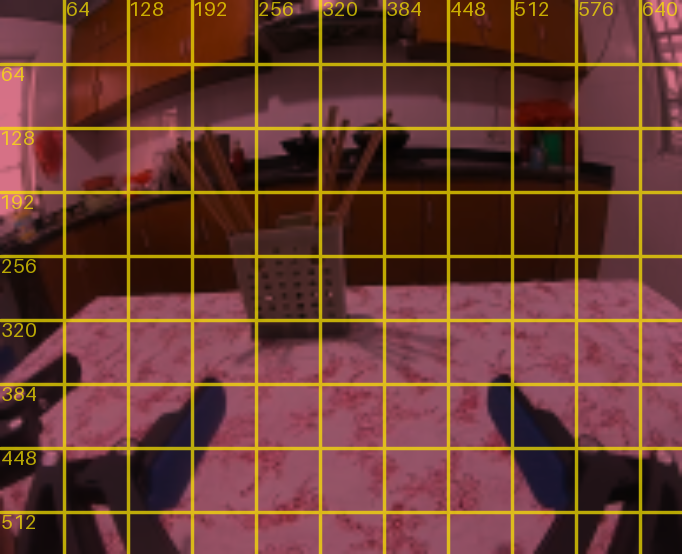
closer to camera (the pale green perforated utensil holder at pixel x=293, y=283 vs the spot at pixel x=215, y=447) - the spot at pixel x=215, y=447
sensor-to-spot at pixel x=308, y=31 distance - 135.0 centimetres
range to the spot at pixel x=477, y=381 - 28.8 centimetres
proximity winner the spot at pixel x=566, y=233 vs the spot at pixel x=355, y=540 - the spot at pixel x=355, y=540
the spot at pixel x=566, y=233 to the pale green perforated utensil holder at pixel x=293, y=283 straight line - 167.5 centimetres
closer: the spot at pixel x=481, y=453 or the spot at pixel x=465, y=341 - the spot at pixel x=481, y=453
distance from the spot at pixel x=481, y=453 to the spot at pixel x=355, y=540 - 12.1 centimetres
